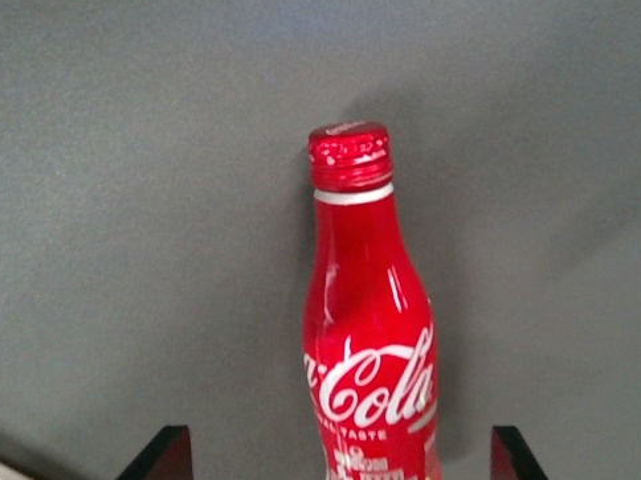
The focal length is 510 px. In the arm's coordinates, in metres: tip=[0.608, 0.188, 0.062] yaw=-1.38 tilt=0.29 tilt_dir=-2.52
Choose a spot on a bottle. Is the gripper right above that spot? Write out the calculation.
Bottle: pixel (368, 332)
Going straight down, the gripper lands at: (332, 400)
Error right in the image ≈ 0.013 m
Error up in the image ≈ 0.024 m
Image right, in the arm's axes = (cos(yaw), sin(yaw)) = (cos(-1.38), sin(-1.38)) = (0.190, -0.982)
Image up, in the arm's axes = (-sin(yaw), cos(yaw)) = (0.982, 0.190)
Move = error right * image right + error up * image up = 0.013 * (0.190, -0.982) + 0.024 * (0.982, 0.190) = (0.026, -0.008) m
Goal = tip + move = (0.608, 0.188) + (0.026, -0.008) = (0.634, 0.180) m
Distance to move = sqrt(0.026^2 + (-0.008)^2) = 0.027 m
Lined up (within 0.02 m)? 0.027 >= 0.02, so no
